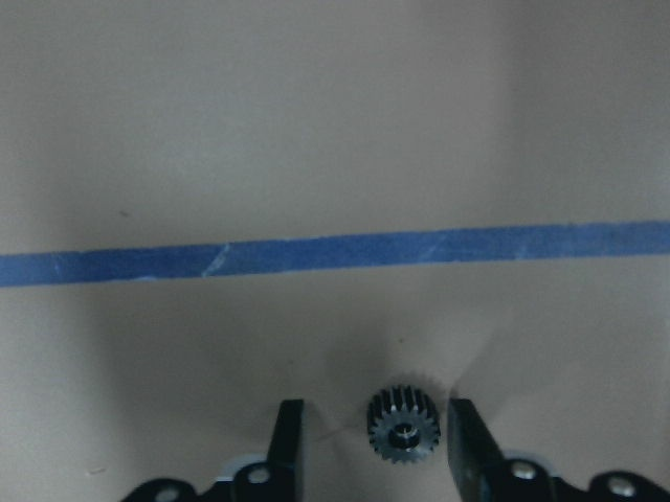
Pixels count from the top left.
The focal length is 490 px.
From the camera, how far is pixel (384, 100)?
12.7 cm from the camera.
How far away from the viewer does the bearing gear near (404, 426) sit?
Looks like 15.2 cm.
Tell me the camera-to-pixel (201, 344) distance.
Its depth is about 15.0 cm.
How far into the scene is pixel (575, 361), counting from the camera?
About 14.8 cm from the camera.
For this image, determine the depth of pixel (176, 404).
It's about 15.7 cm away.
